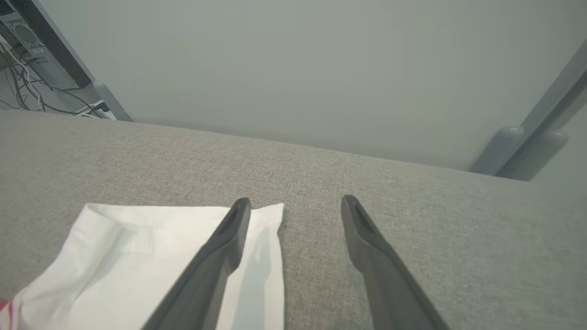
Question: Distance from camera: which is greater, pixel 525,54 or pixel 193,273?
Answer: pixel 525,54

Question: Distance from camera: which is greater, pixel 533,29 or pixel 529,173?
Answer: pixel 529,173

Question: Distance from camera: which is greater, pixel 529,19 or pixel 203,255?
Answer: pixel 529,19

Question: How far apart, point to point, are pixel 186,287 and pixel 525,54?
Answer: 42.5cm

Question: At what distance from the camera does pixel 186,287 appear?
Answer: 6.1cm

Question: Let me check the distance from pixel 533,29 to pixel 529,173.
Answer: 25.5cm

